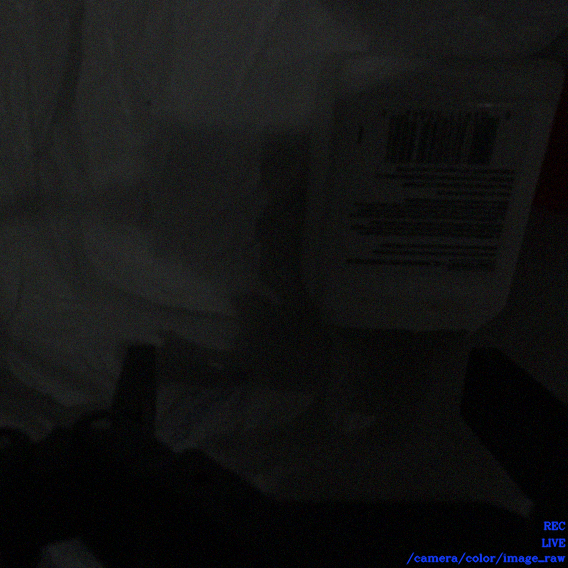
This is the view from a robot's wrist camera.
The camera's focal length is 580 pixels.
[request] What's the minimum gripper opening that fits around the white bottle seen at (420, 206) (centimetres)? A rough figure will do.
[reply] 6
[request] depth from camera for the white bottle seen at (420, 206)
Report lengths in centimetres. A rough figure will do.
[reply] 15
